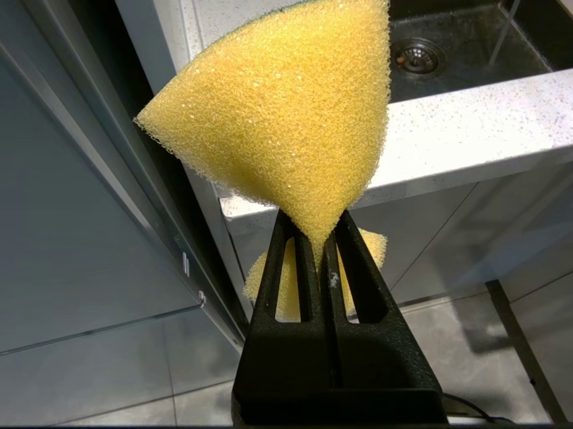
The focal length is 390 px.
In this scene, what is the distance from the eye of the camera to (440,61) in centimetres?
77.7

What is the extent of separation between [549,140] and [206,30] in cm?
41.8

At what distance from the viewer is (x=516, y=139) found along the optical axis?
0.411 m

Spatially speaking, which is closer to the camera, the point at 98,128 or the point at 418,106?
the point at 98,128

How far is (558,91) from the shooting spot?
0.443 m

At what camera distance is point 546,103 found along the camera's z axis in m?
0.434

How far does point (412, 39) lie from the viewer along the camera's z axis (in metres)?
0.812

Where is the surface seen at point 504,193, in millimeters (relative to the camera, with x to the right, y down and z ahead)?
(283, -27, 505)

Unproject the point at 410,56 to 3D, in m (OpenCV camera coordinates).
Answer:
(0.252, -0.319, 0.786)

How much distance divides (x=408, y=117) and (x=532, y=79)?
0.533 ft

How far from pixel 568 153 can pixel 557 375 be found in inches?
30.07

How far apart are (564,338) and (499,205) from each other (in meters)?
0.554

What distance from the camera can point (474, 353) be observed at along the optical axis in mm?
1001

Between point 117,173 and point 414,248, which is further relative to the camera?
point 414,248

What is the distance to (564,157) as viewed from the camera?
42.5 cm

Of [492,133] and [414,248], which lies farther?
[414,248]

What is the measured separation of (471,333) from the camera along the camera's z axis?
102.4cm

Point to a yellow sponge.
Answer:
(286,113)
